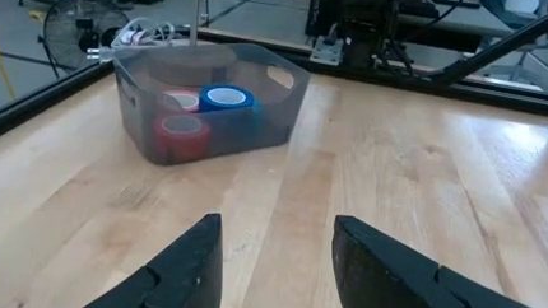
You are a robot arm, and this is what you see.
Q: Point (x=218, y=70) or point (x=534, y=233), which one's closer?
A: Point (x=534, y=233)
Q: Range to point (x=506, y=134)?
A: Around 61.5 cm
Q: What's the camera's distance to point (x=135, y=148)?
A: Around 43.4 cm
